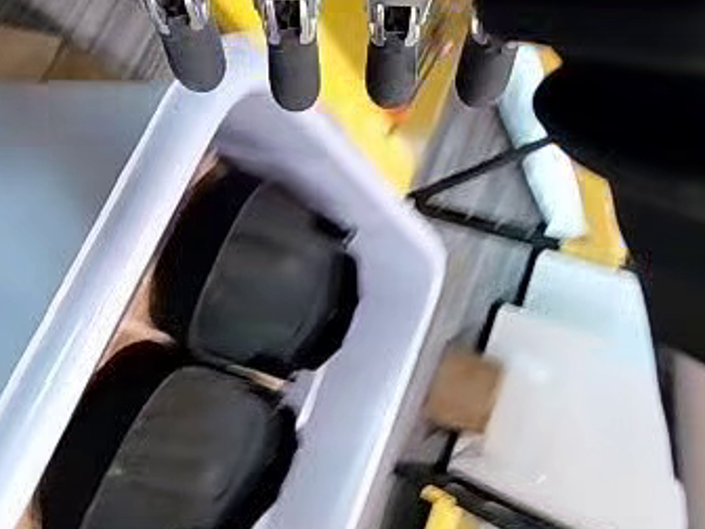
How much farther off is pixel column 166, row 513 than pixel column 630, row 208? Use a full sentence. How much farther pixel column 166, row 513 is than pixel column 630, row 208 from the camera: 14.6 inches.
How much farther off is pixel column 445, row 483 than pixel column 680, row 215? Use a full sentence. How much farther pixel column 445, row 483 is than pixel column 680, row 215 from the camera: 70.4 inches.
How much farther off is pixel column 489, row 416 than pixel column 294, row 278? Use a full sentence. How much farther pixel column 489, row 416 is than pixel column 294, row 278 from the camera: 51.5 inches.
Would you say pixel column 552, row 395 sits under 100 inches away from the camera? Yes.
